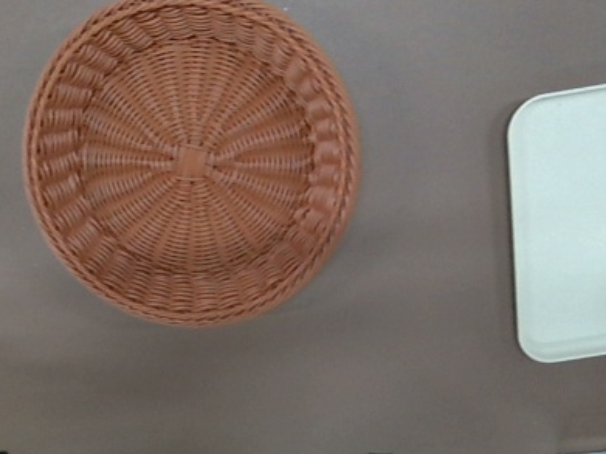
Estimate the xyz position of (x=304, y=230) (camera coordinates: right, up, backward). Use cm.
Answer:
(0.0, -0.3, -56.2)

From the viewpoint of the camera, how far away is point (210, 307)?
1.817 ft

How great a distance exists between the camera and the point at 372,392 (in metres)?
0.63

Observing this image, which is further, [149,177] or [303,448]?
[303,448]

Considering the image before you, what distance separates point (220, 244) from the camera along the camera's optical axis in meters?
0.57

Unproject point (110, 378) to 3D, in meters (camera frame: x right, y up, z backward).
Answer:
(-0.201, -0.159, -0.603)

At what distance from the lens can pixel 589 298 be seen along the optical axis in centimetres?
62.7

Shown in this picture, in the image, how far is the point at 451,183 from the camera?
23.41 inches

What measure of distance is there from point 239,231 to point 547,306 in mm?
318

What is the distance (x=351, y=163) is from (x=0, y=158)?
0.33 metres

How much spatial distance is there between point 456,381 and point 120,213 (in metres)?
0.38

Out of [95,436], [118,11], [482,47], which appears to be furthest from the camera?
[95,436]

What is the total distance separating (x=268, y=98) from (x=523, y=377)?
1.263ft

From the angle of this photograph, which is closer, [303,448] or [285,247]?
[285,247]

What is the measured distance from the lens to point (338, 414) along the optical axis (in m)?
0.63

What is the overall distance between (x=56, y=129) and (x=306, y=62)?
8.92 inches

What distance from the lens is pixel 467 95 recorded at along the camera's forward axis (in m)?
0.58

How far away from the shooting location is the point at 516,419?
64.7 centimetres

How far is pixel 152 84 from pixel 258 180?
129 mm

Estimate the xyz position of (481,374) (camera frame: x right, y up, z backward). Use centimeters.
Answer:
(18.3, -15.3, -63.4)

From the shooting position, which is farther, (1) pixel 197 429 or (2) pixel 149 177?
(1) pixel 197 429

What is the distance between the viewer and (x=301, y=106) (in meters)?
0.55

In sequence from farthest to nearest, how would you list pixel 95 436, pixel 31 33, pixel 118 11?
1. pixel 95 436
2. pixel 31 33
3. pixel 118 11
